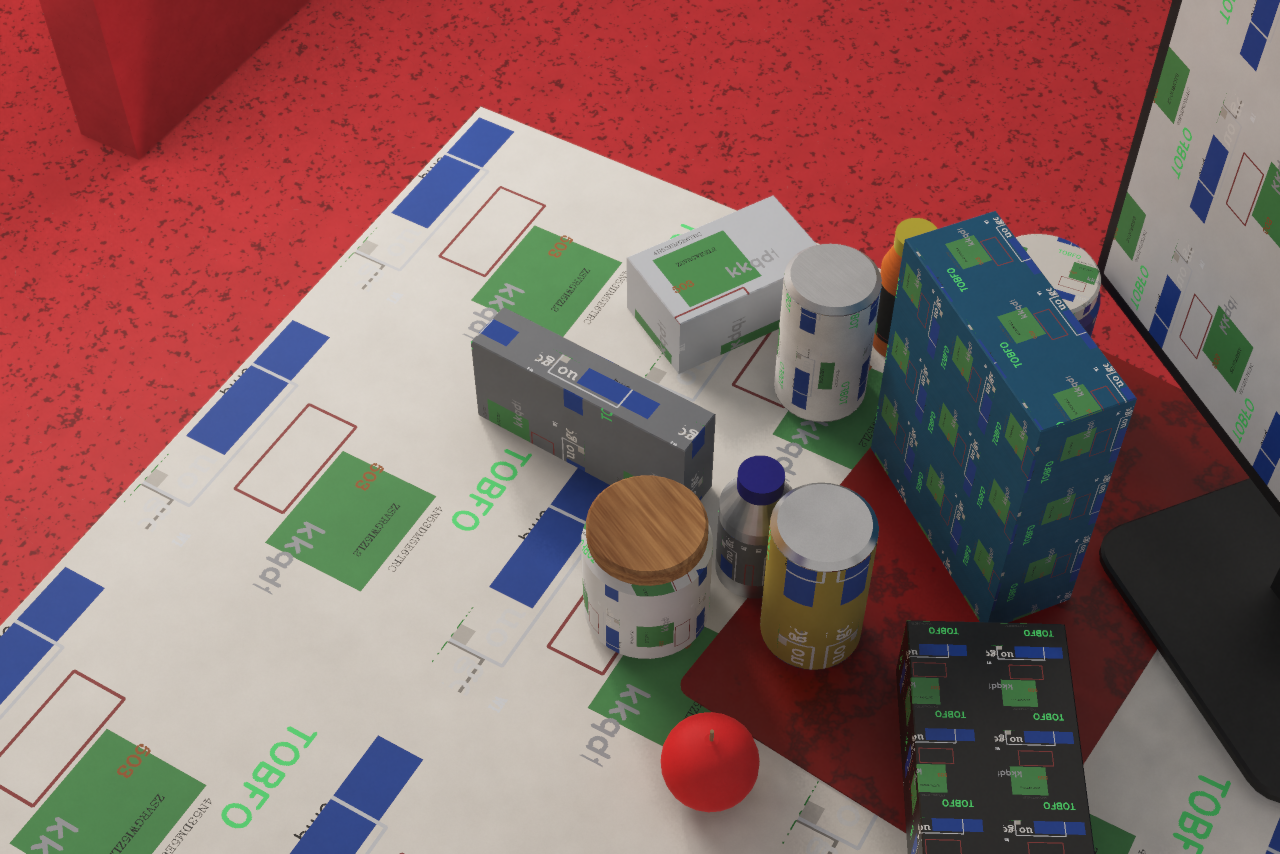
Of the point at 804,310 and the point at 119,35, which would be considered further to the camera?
the point at 119,35

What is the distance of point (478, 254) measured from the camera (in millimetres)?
1440

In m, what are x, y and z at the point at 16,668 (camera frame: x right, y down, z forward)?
(-0.404, 0.156, 1.212)

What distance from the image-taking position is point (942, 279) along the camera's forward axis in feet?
3.718

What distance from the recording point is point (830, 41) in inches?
108.06

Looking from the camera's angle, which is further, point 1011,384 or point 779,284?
point 779,284

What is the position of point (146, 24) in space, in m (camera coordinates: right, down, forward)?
(-0.653, -0.533, 2.479)

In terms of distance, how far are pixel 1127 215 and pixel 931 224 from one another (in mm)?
135

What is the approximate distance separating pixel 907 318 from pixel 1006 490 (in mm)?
133

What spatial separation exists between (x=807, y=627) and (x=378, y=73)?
5.666 ft

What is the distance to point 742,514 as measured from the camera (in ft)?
3.890

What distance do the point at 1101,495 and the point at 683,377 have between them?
0.340 metres

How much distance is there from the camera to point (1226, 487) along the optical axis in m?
1.290

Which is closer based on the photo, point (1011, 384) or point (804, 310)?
point (1011, 384)

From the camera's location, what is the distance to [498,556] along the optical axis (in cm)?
126.7

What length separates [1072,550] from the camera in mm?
1190

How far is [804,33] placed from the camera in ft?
9.041

